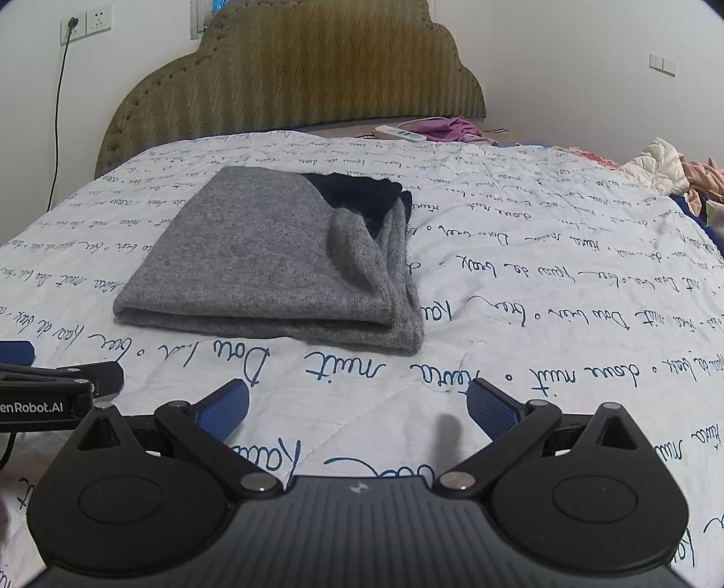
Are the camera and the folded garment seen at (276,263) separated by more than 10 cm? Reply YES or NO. YES
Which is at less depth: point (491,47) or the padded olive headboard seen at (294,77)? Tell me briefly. The closer one is the padded olive headboard seen at (294,77).
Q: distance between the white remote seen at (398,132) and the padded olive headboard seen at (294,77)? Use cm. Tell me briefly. About 47.0 cm apart.
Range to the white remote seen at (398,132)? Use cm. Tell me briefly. About 96.9 cm.
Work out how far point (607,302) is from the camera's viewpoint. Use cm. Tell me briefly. 24.9 cm.
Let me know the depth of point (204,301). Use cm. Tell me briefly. Approximately 19.7 cm.
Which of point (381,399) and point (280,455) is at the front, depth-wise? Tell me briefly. Closer: point (280,455)
